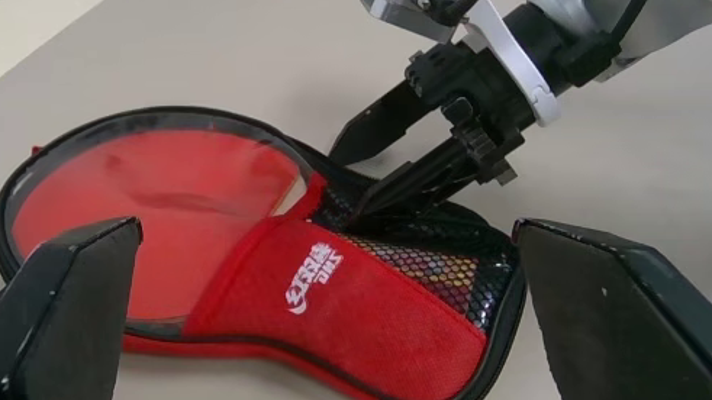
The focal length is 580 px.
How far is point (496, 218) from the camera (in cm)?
31.5
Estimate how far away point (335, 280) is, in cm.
25.7
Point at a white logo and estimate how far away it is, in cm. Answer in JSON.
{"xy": [312, 271], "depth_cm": 26.2}
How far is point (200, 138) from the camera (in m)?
0.381
